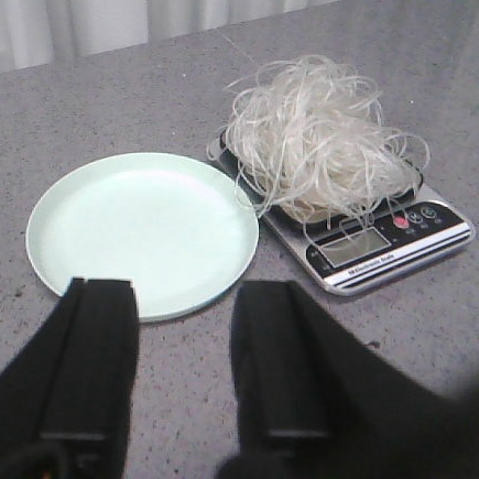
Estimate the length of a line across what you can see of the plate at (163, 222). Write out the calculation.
Actual span ≈ 18.0 cm
Edge pixels: (40, 199), (246, 265)
Span in pixels = sqrt((246 - 40)^2 + (265 - 199)^2) = 216 px
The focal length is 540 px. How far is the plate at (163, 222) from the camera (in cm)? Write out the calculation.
Distance from the camera = focal length * actual span / span in pixels = 540 * 18.0 / 216 = 45.0 cm
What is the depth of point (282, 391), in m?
0.081
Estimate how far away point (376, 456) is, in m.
0.063
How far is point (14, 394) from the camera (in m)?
0.075
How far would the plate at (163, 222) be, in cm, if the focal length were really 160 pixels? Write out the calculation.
Distance from the camera = focal length * actual span / span in pixels = 160 * 18.0 / 216 = 13.3 cm
